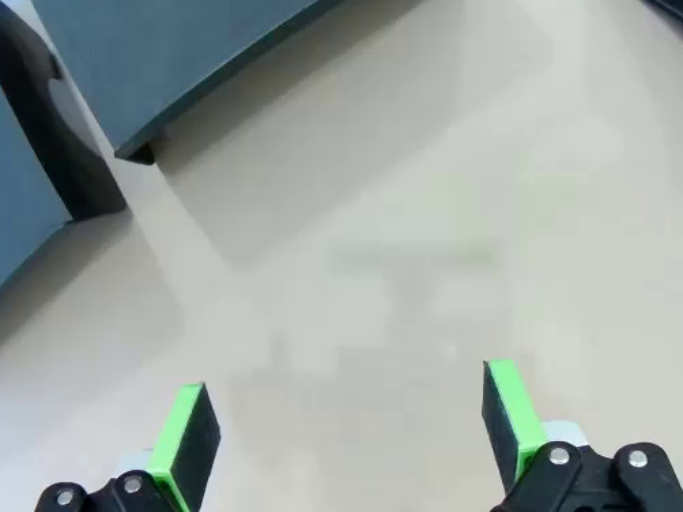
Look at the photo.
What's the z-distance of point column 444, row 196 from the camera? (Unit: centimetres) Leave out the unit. 24.5
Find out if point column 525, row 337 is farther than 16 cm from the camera Yep
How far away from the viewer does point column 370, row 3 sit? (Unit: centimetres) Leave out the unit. 25.9
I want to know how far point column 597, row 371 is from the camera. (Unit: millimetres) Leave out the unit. 227
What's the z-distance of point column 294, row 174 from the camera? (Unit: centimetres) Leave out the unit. 25.8
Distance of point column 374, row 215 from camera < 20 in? Yep
